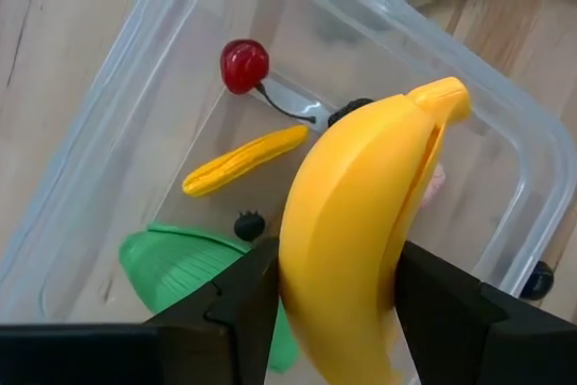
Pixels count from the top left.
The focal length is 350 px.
If you set aside whichever of the red berry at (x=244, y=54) and the yellow toy banana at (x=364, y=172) is farther from the camera, is the yellow toy banana what remains?
(a) no (b) yes
b
Is the sign of range_to(the red berry) minus range_to(the yellow toy banana) negative or positive?
(a) positive (b) negative
a
In a horizontally flipped copy of this photo, is the yellow toy banana to the right or left of the red berry?
(a) right (b) left
b
If a vertical line swept across the image from right to left, which would it hit last: the tupperware or the red berry?
(a) the tupperware (b) the red berry
b
